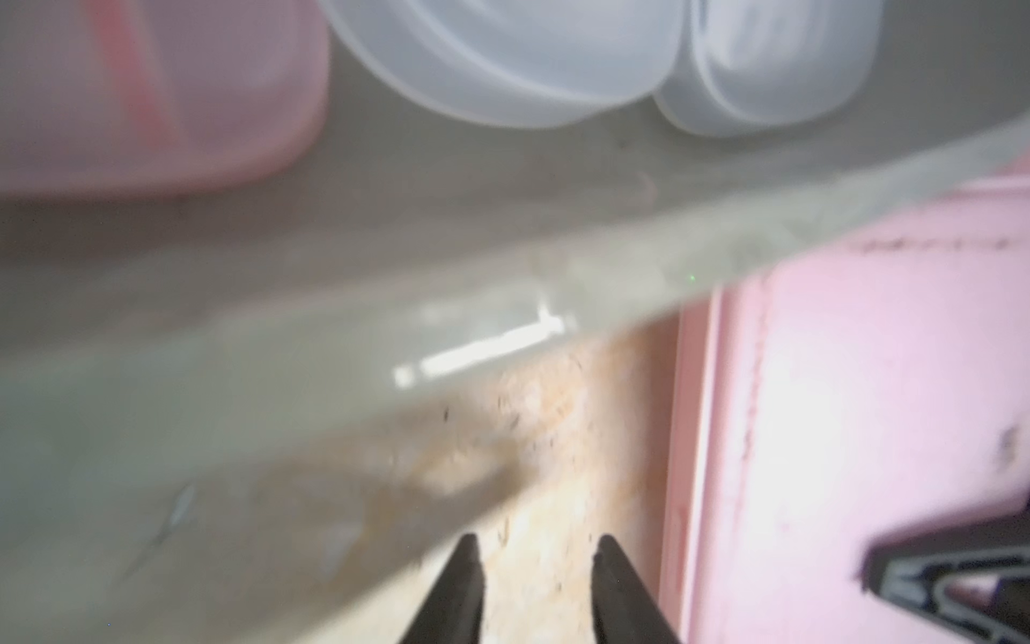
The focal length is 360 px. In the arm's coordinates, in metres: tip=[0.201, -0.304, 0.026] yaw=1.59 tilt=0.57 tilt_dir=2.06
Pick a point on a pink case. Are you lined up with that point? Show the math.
Pink case: pixel (109, 124)
Where the gripper would land: (502, 509)
Offset right in the picture: about -0.066 m
Offset up in the picture: about 0.088 m
Picture right, in the arm's axes = (cos(yaw), sin(yaw)) = (cos(1.59), sin(1.59)) = (-0.019, 1.000)
Picture up, in the arm's axes = (-sin(yaw), cos(yaw)) = (-1.000, -0.019)
Move = offset right * picture right + offset up * picture up = -0.066 * (-0.019, 1.000) + 0.088 * (-1.000, -0.019) = (-0.087, -0.068) m
New position = tip + move = (0.201, -0.304) + (-0.087, -0.068) = (0.114, -0.372) m
Distance to move = sqrt((-0.087)^2 + (-0.068)^2) = 0.110 m
Lined up (within 0.02 m)? 0.110 >= 0.02, so no
